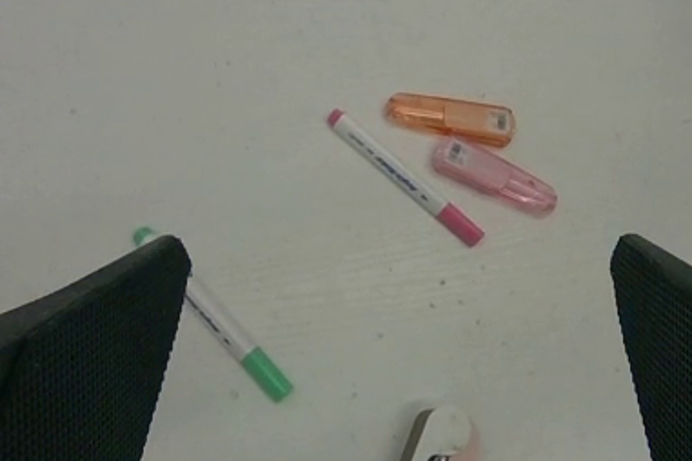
Operator: Teleop check — nudging the hand 20 cm forward, would it still be short of the green cap at x=267, y=374? Write 1 for yes and 0 for no.
Robot: 0
Operator: If the hand keeps moving straight where it points, how far until the fingertips are level with the translucent pink highlighter at x=494, y=178 (cm)?
Robot: The remaining forward travel before the fingers are even with the translucent pink highlighter at x=494, y=178 is 21.7 cm.
Operator: sideways move needed to align with the translucent orange highlighter at x=449, y=117 (cm)?
Robot: Measured left/right from the fingertips, the translucent orange highlighter at x=449, y=117 sits 2.2 cm to the right.
Operator: My fingers vs the green cap at x=267, y=374: how far apart, left to right (cm)?
Robot: The left-right offset of the green cap at x=267, y=374 with respect to the end effector is 7.9 cm to the left.
Operator: What forward distance along the gripper's pointing direction separates the fingertips from the translucent orange highlighter at x=449, y=117 (cm)?
Robot: Moving straight along its axis, the tool tip reaches the level of the translucent orange highlighter at x=449, y=117 after 25.1 cm.
Operator: gripper has to go left to reach the translucent pink highlighter at x=494, y=178? Write 1 for yes and 0 for no.
Robot: 0
